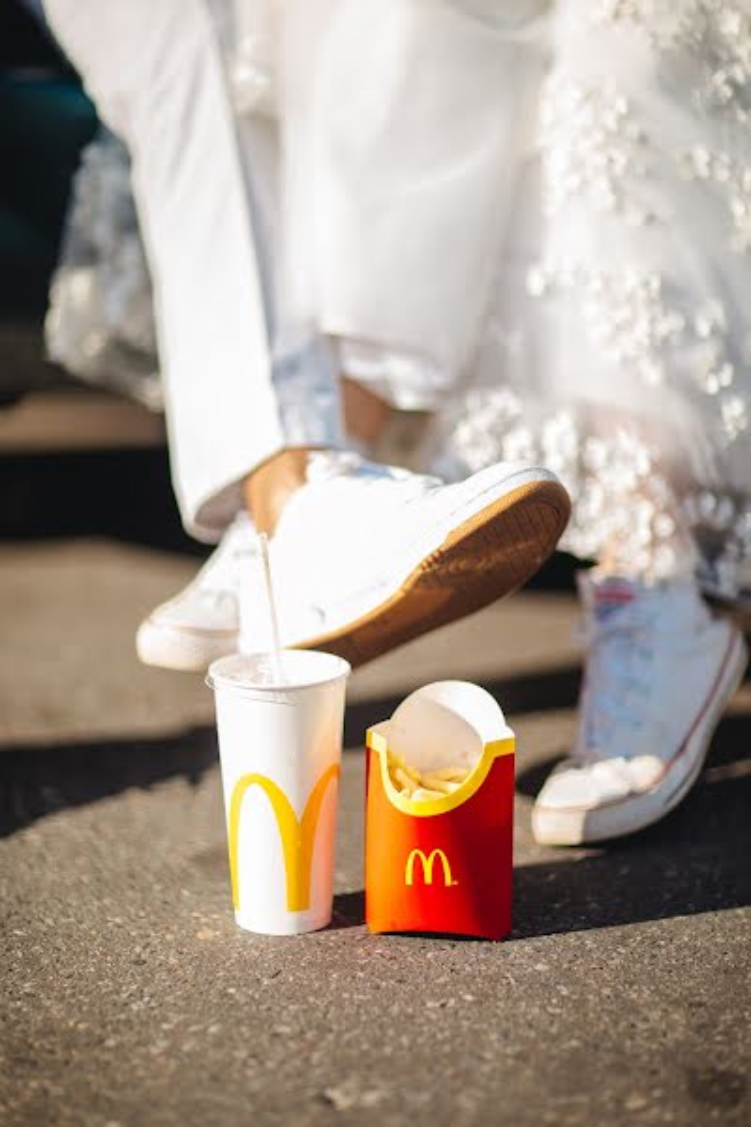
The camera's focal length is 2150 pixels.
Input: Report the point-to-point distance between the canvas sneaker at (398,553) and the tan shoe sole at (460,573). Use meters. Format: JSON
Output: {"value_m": 0.04}
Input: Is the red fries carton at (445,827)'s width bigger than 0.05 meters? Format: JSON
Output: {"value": true}
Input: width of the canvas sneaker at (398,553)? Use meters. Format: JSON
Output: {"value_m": 0.11}
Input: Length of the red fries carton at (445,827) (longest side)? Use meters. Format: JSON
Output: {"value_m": 0.15}
